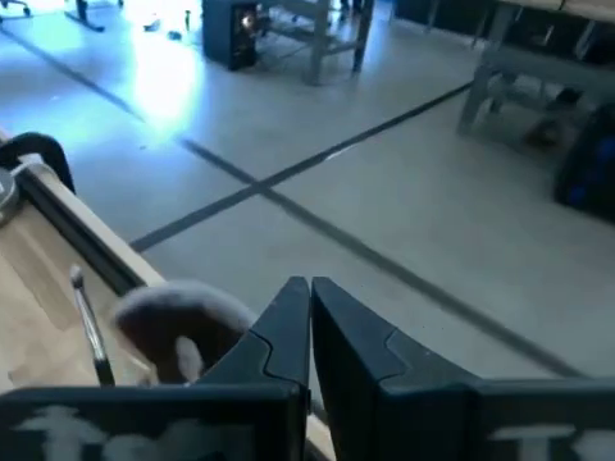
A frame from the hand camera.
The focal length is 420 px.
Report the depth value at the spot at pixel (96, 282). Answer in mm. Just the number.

361

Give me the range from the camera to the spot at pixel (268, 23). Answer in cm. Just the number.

326.7

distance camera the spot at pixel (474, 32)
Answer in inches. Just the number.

167.3

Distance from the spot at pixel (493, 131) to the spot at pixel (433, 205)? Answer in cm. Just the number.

109.6

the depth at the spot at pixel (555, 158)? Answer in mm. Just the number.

2589

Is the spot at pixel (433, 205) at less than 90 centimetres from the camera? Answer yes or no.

no

